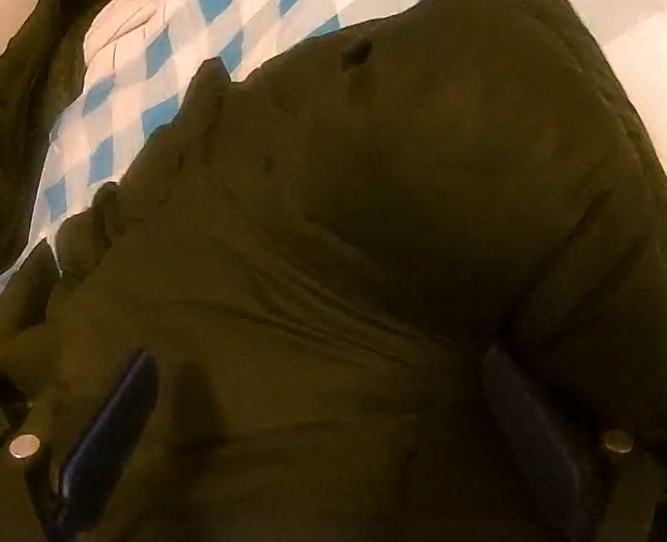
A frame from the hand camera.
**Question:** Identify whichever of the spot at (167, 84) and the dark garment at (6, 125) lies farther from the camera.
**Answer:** dark garment at (6, 125)

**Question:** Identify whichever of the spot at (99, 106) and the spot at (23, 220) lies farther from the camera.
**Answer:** spot at (23, 220)

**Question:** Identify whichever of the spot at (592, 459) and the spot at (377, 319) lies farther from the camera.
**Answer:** spot at (377, 319)

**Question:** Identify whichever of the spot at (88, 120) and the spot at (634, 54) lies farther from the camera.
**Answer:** spot at (88, 120)

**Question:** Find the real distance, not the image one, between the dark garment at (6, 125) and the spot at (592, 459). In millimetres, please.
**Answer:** 860

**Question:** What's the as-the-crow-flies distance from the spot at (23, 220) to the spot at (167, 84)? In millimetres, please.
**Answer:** 425

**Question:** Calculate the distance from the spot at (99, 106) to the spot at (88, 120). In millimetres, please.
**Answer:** 25

